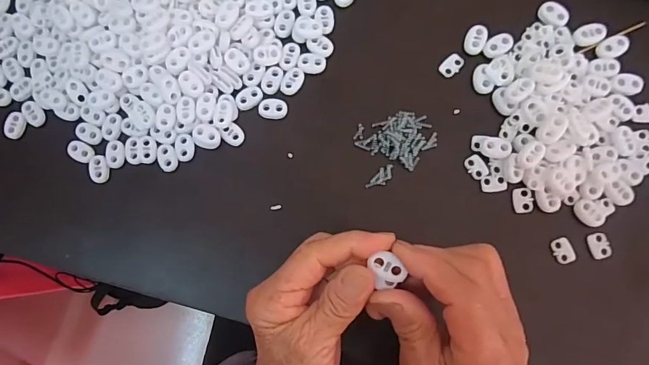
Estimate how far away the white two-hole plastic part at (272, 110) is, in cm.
32.4
